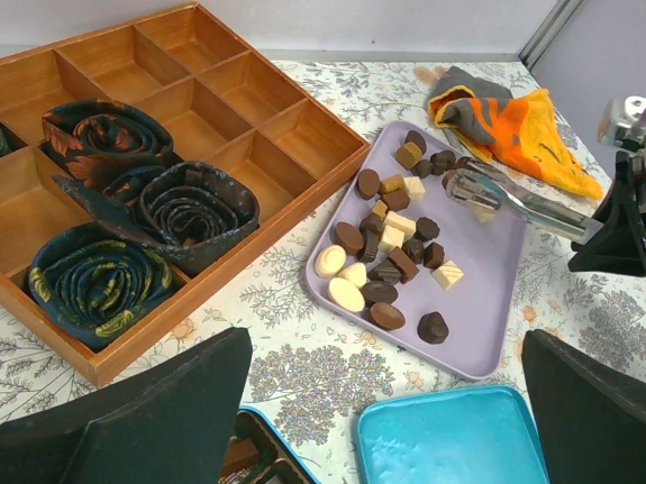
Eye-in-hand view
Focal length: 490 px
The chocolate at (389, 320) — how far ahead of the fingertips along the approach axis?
18.0 cm more.
